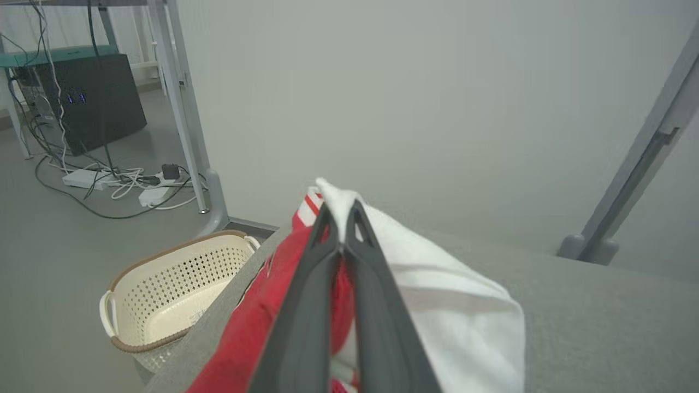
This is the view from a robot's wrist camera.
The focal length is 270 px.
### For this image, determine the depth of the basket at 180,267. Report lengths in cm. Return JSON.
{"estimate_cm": 66.9}

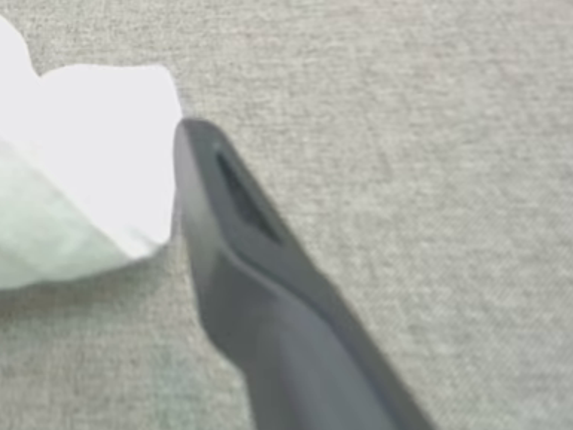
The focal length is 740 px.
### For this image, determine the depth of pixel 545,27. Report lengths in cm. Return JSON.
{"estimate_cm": 21.7}

